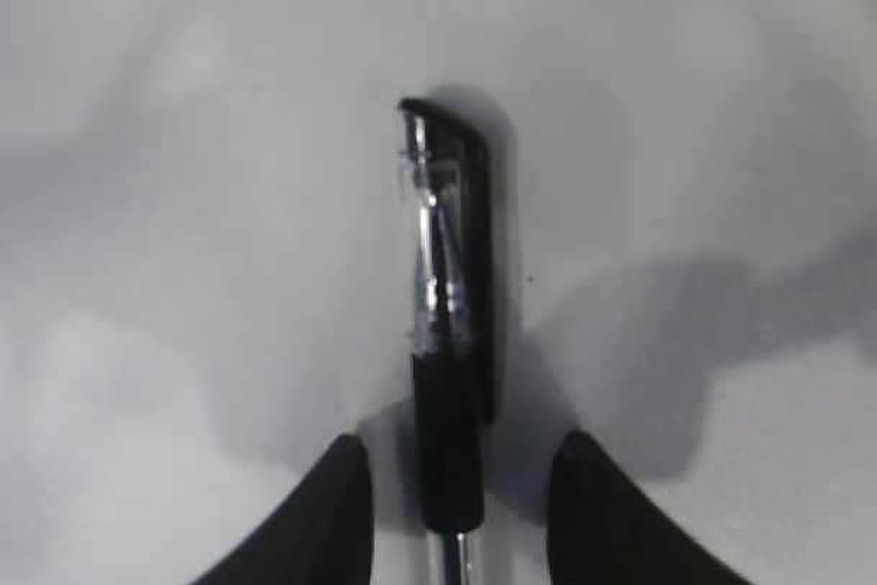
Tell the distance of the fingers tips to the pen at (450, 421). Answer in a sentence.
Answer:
The straight-line distance between the gripper tips and the pen at (450, 421) is 0.012 meters.
